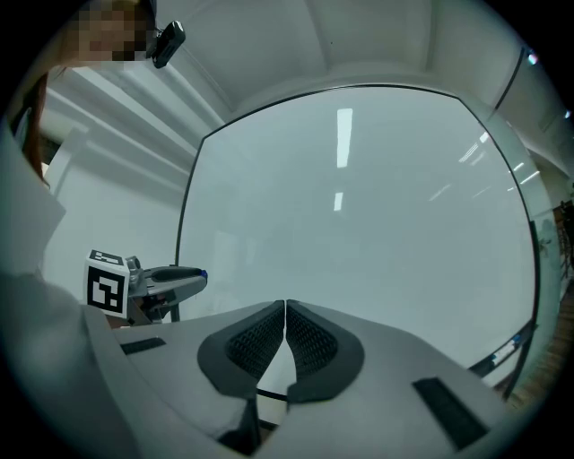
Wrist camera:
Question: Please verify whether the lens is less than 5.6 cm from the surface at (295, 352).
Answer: no

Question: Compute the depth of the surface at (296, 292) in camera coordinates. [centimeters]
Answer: 23.6 cm

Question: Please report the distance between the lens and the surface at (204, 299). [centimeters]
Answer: 30.2 cm

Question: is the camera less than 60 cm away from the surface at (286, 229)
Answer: yes

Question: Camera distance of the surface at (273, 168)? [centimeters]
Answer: 31.5 cm

